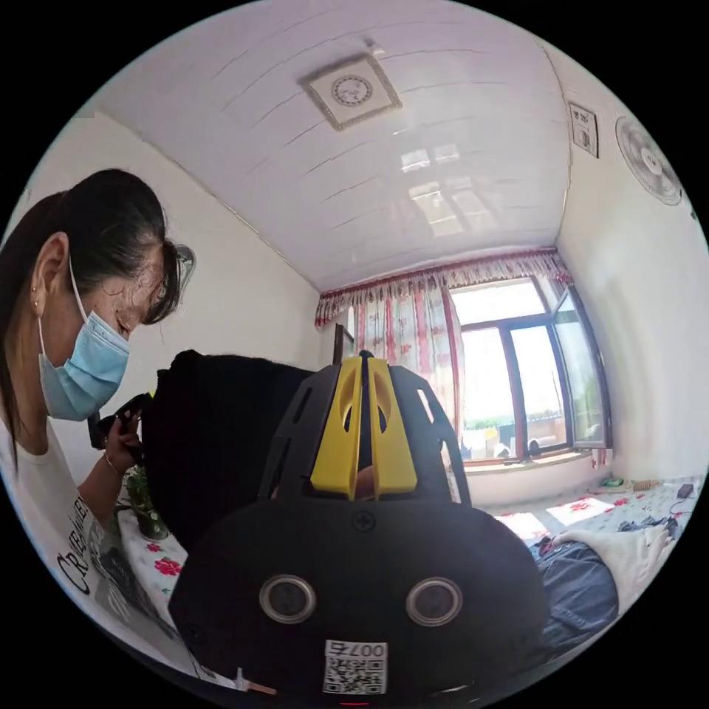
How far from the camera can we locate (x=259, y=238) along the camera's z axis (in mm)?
2027

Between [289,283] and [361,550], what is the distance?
9.121ft

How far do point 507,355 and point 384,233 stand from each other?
1.91 m

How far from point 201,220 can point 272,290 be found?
1.11 m

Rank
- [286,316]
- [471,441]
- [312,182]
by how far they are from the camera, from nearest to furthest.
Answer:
[312,182], [471,441], [286,316]

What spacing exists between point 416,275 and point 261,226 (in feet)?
6.42

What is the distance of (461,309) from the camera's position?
2.22 m

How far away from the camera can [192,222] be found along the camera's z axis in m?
1.28

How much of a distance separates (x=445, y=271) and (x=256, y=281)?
7.218ft

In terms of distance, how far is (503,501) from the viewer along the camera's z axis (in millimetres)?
1404

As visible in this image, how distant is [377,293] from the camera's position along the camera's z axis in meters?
2.59

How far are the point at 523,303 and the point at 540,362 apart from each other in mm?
716

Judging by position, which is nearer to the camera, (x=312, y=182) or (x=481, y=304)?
(x=312, y=182)

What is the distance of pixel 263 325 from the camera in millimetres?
2049

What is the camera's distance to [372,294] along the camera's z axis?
8.609 ft

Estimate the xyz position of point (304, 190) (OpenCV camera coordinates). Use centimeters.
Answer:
(-49.9, -166.9, 155.7)

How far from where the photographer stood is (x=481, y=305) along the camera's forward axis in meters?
2.13

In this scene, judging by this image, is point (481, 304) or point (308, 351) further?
point (308, 351)

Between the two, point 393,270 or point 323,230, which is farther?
point 393,270

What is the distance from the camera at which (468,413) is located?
1.96 m

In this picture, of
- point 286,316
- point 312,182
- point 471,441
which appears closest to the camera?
point 312,182

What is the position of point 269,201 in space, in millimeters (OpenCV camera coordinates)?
(-882, -1653, 1630)

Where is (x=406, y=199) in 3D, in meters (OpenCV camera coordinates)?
(0.490, -1.606, 1.613)
